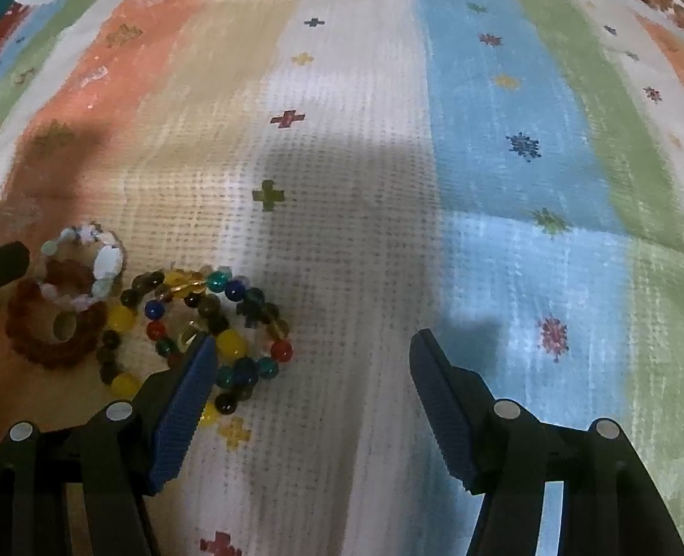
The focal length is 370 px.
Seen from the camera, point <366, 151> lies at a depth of 18.4 cm.
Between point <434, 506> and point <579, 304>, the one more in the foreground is point <434, 506>.
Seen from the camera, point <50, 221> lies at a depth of 17.7 cm.
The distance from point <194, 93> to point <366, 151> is 12.6 cm.
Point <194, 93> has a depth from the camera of 20.7 cm.
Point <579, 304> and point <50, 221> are 30.8 cm apart.
